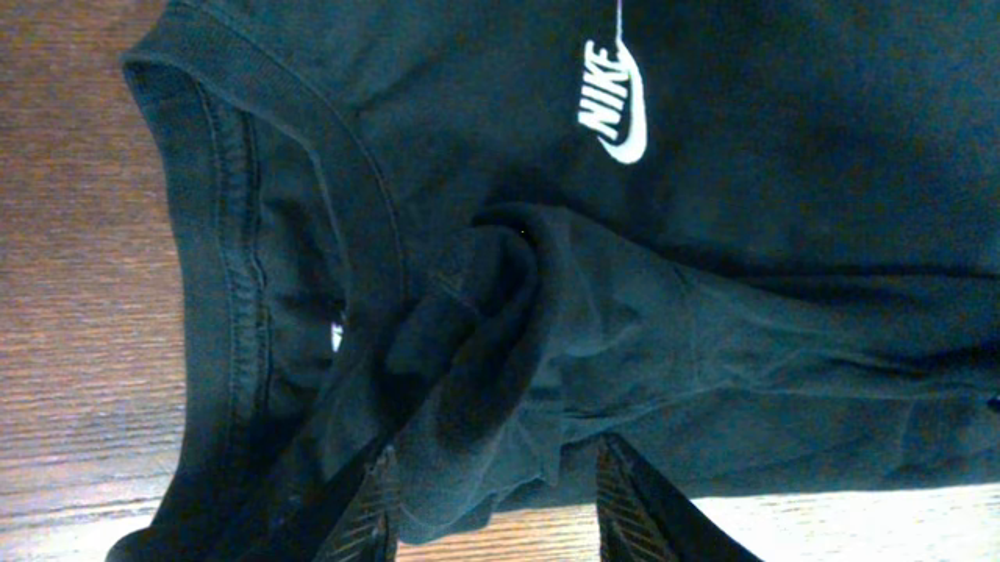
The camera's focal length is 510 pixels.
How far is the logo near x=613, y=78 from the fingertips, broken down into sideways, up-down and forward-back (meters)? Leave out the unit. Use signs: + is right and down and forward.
0.037, -0.059, 0.104
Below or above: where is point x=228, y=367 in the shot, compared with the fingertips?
above
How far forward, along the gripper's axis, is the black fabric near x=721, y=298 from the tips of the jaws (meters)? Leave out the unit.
0.078
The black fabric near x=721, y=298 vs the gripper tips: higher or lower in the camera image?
higher
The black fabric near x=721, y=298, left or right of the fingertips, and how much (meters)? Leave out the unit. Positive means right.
0.074
